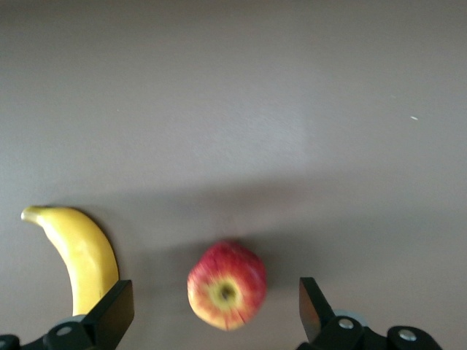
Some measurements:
- Is the banana at <82, 256> farther from the right or left edge of the photo?
- Right.
- Would sliding the banana at <82, 256> leftward in the image start closing the horizontal gap to the apple at <227, 285>?
- No.
